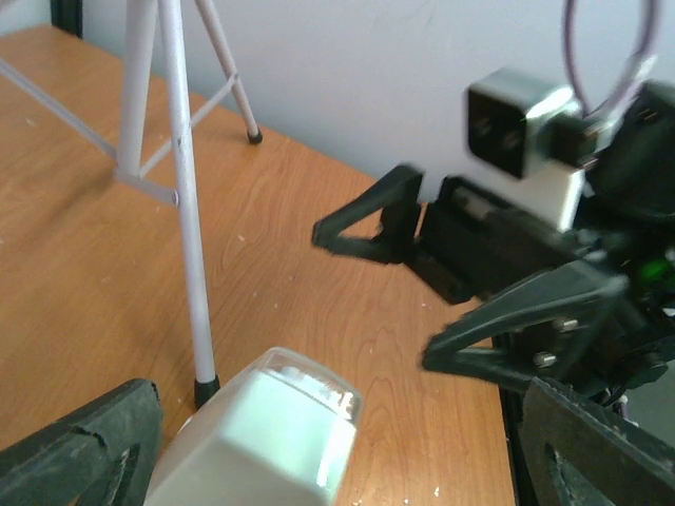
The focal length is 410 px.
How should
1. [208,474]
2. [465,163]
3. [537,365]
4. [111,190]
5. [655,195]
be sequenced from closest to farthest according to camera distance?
[208,474] < [537,365] < [655,195] < [111,190] < [465,163]

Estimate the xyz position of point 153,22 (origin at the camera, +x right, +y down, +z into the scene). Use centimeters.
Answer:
(-12.7, -16.3, 28.8)

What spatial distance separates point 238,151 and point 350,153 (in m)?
0.196

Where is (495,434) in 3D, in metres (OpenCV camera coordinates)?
(0.157, 0.176, 0.399)

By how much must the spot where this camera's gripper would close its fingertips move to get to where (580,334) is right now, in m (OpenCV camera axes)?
(0.105, 0.000, 0.082)

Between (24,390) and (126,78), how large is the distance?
23.2cm

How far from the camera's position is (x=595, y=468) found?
6.8 centimetres

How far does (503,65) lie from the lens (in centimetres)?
55.2

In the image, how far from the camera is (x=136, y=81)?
314 millimetres

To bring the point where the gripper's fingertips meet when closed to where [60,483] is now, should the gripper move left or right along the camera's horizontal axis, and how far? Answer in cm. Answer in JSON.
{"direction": "left", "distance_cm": 4.4}

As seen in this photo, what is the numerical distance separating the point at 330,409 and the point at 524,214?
14.9 cm

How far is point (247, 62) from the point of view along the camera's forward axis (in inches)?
23.92

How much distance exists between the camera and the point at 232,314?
0.372m

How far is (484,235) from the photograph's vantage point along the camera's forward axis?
22.6 cm

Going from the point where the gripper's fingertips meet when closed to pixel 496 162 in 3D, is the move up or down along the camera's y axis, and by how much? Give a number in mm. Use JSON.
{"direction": "up", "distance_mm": 81}

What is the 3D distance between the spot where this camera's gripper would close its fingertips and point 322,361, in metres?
0.290

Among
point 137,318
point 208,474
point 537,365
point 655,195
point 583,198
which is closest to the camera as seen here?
point 208,474

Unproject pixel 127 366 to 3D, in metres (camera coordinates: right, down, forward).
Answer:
(-0.154, 0.084, 0.305)

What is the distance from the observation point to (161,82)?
1.922ft

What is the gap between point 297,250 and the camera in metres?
0.465

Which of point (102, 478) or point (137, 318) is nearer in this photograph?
point (102, 478)

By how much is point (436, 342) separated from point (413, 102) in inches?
20.31

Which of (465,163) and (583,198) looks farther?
(465,163)

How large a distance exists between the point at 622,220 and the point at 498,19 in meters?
0.397

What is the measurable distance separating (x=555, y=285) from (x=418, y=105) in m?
0.492

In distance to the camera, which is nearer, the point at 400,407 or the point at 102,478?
the point at 102,478

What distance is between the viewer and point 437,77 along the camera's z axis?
0.576 m
